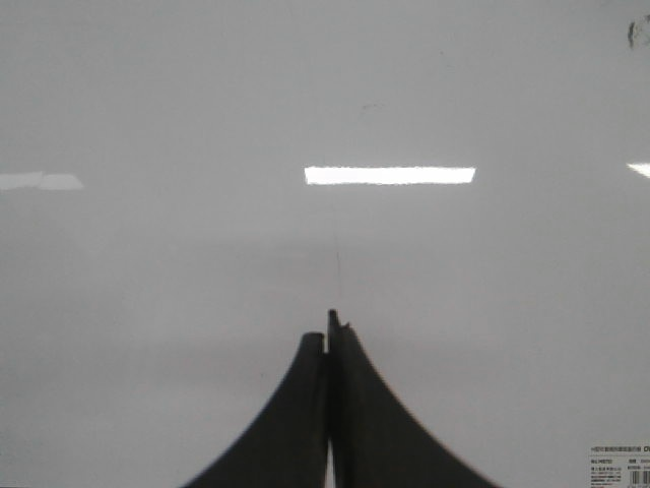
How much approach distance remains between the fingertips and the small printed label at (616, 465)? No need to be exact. 14 cm
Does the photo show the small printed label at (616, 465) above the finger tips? No
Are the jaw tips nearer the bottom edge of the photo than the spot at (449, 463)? No
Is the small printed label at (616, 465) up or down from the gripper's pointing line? Down
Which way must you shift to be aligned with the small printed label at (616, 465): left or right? Right
